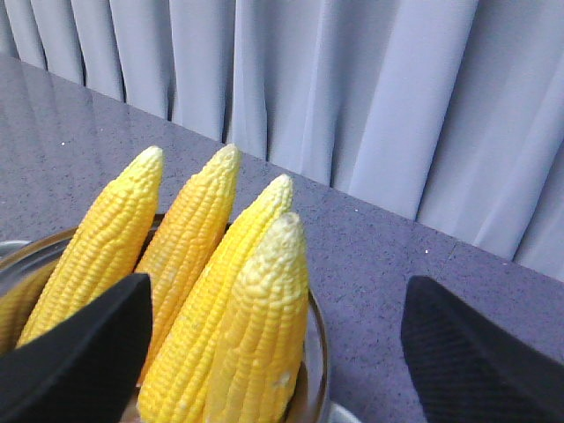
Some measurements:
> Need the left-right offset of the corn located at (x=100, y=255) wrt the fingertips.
left 11.7 centimeters
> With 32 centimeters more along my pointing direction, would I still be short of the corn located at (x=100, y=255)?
no
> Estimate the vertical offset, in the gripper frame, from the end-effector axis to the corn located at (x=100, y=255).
down 6.7 centimeters
